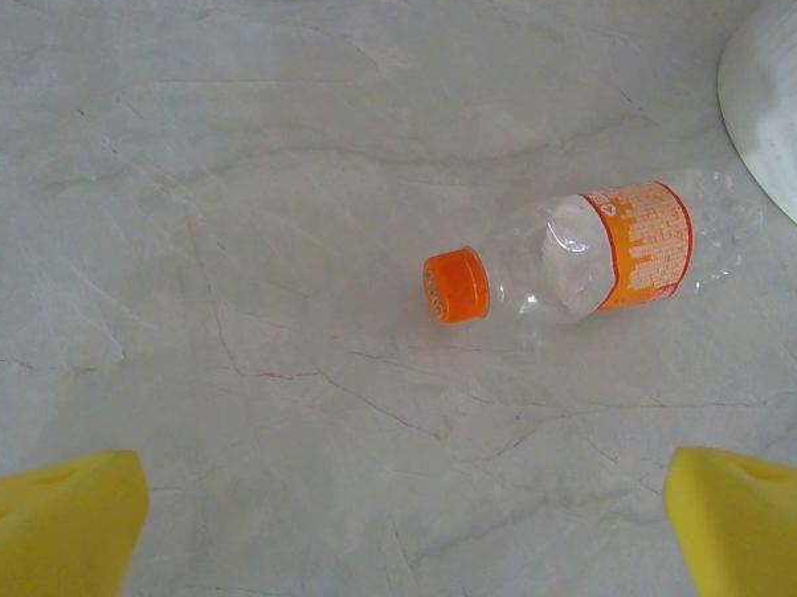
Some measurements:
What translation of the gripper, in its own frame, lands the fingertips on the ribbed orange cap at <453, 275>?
right 0.022 m / down 0.020 m / forward 0.127 m
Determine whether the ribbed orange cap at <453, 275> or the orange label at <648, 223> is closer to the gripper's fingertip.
the ribbed orange cap
